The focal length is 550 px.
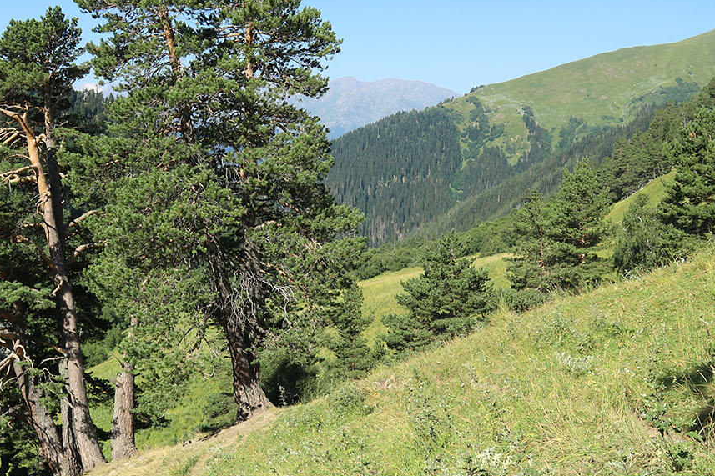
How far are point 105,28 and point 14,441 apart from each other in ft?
56.4

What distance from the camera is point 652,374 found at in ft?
24.1

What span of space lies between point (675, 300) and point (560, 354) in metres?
3.29

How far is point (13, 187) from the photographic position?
20.4m

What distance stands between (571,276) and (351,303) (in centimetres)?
1654

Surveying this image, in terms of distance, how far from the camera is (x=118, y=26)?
58.6ft

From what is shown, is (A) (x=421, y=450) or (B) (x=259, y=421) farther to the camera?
(B) (x=259, y=421)

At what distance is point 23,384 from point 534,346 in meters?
18.2

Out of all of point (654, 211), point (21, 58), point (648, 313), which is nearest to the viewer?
point (648, 313)

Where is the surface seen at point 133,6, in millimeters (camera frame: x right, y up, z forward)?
(-7477, 7713, 17746)

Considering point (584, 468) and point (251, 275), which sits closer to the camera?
point (584, 468)

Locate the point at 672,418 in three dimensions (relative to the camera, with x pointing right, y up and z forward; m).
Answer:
(2.92, -1.68, 5.46)

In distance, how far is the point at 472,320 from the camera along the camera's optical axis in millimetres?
31375

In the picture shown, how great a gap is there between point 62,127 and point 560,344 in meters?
18.4

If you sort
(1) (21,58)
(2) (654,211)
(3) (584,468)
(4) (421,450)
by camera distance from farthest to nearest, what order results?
(2) (654,211), (1) (21,58), (4) (421,450), (3) (584,468)

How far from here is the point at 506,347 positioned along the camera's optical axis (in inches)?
445

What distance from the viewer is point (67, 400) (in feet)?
64.7

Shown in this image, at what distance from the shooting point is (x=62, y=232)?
67.6ft

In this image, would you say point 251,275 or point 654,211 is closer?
point 251,275

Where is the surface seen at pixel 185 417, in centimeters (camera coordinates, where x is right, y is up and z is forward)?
(-1265, -1302, 3957)

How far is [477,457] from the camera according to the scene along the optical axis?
18.4 feet

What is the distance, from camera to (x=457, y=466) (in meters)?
5.68

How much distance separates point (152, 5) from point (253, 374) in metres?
12.9
